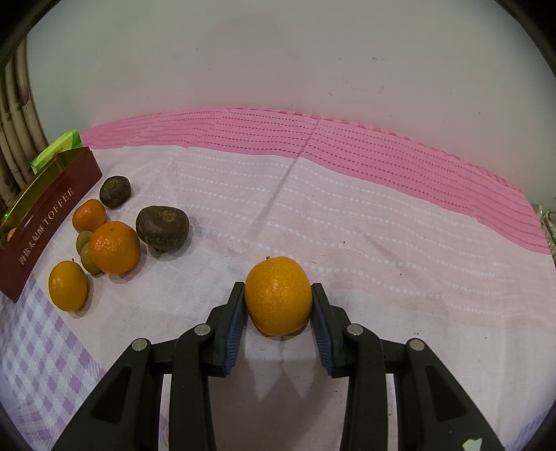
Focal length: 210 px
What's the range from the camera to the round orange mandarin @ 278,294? I'd estimate 9.6 centimetres.
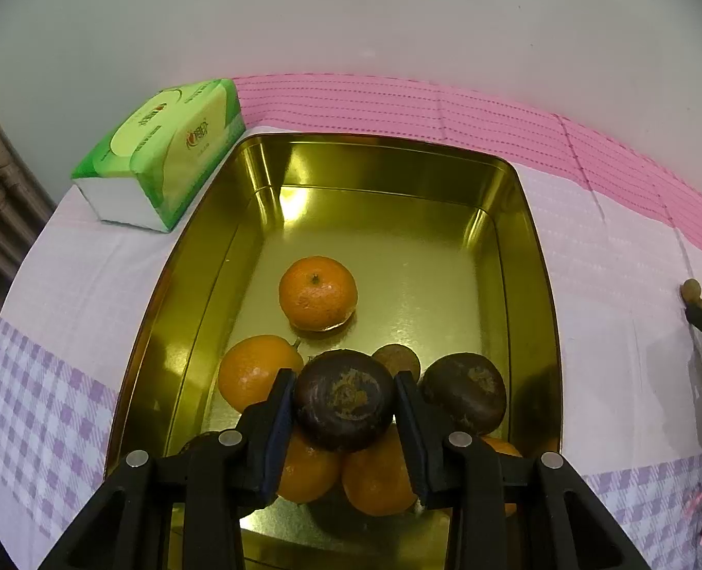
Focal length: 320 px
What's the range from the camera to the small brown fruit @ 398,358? I'd estimate 13.7 centimetres.
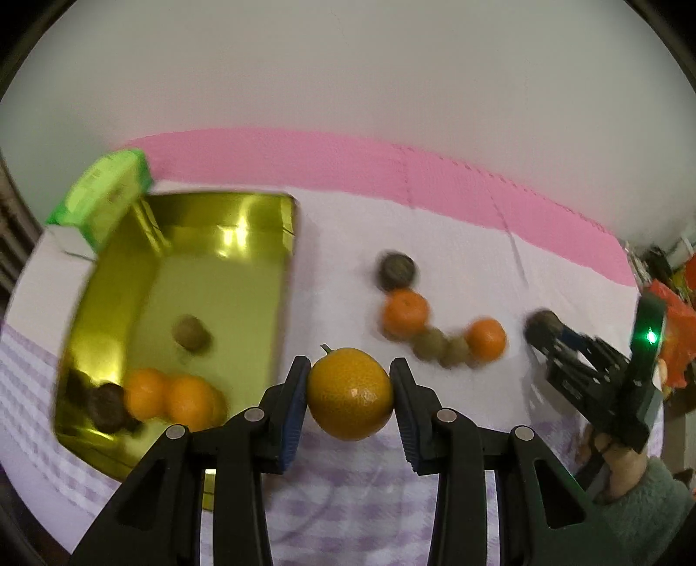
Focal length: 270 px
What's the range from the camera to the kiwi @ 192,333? I'd estimate 16.7 centimetres.
